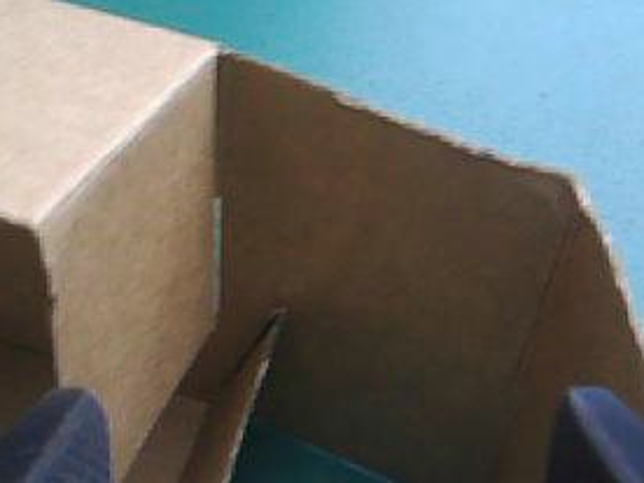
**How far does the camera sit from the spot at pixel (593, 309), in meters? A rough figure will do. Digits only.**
0.31

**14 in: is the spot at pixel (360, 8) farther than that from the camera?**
Yes.

